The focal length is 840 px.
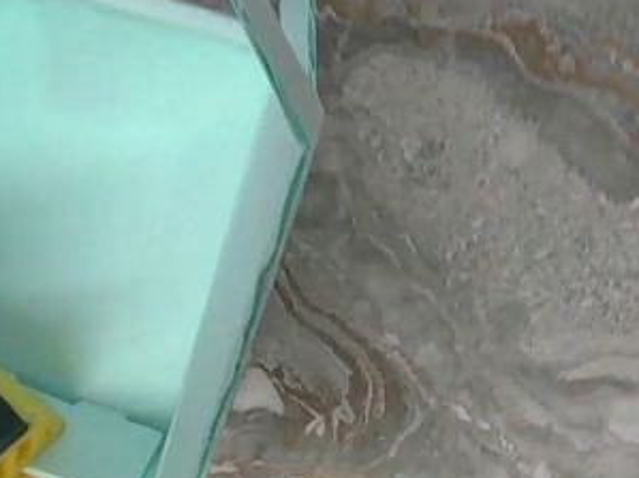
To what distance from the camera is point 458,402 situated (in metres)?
0.285

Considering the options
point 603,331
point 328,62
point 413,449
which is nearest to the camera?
point 603,331

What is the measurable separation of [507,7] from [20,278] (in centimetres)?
18.8

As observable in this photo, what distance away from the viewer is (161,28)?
0.264 metres

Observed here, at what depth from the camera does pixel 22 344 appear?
0.961ft

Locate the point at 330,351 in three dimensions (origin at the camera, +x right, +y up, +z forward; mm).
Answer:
(3, -41, 304)

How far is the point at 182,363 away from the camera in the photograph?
291mm

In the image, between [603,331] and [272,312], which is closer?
[603,331]

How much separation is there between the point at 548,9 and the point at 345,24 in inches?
2.69

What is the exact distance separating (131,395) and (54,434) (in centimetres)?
3.2

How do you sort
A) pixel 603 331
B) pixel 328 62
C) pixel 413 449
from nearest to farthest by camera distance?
pixel 603 331
pixel 413 449
pixel 328 62

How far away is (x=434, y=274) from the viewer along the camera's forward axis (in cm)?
29.0

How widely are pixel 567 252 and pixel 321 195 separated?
86mm

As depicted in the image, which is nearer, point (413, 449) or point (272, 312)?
point (413, 449)

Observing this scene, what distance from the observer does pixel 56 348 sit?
0.293 m

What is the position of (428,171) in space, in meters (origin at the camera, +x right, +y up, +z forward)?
(0.036, 0.022, 0.293)

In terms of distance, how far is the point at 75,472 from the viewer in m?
0.268

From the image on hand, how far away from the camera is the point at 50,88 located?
273mm

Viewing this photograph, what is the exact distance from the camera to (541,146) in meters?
0.279

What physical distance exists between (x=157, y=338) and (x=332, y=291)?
0.065 metres

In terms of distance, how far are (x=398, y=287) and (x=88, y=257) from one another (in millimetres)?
108

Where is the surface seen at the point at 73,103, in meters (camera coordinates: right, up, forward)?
(-0.082, 0.045, 0.274)
